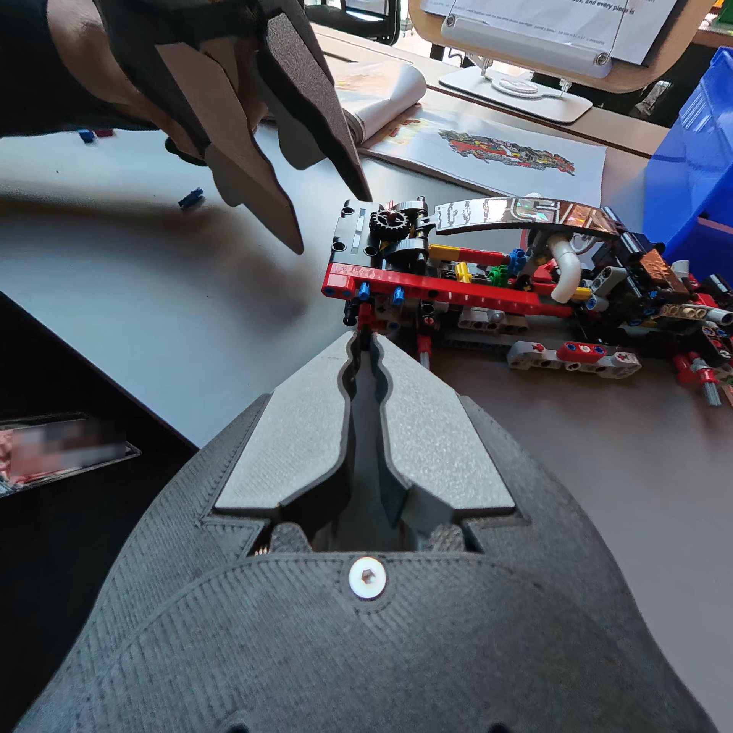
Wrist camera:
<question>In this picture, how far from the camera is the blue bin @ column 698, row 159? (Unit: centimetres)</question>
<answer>23.2 cm</answer>
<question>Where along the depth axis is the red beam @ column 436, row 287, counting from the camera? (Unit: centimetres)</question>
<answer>14.4 cm</answer>
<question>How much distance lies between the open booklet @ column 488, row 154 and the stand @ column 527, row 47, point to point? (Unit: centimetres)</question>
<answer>17.0 cm</answer>
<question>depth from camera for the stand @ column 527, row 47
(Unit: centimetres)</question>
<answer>37.7 cm</answer>
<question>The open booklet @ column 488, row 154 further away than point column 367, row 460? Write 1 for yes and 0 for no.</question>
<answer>1</answer>
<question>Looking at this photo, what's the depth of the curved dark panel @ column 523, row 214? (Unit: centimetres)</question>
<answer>14.0 cm</answer>
